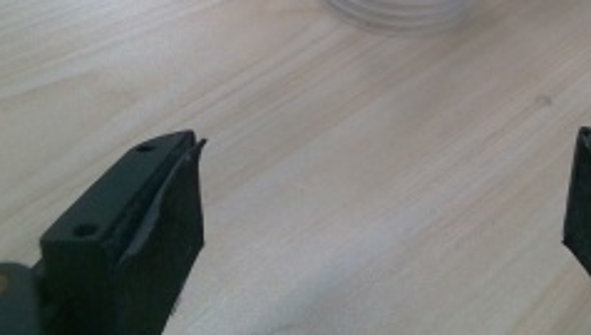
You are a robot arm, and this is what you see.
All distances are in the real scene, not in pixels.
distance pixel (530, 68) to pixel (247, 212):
13 centimetres.
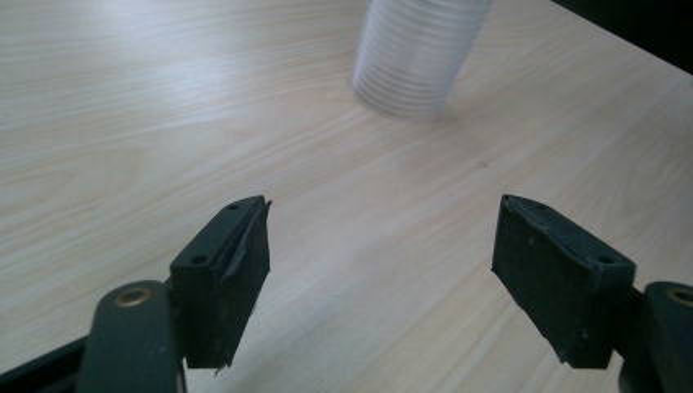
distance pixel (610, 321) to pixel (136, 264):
16 centimetres.
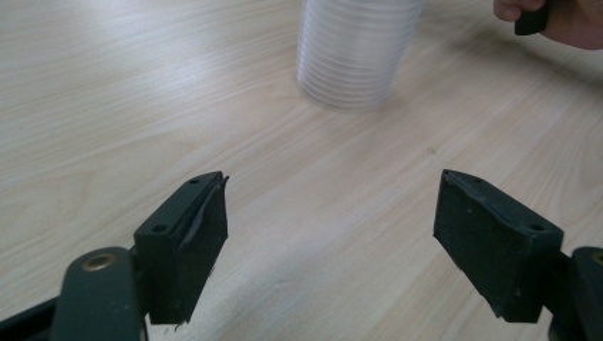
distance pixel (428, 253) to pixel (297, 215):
7 centimetres.
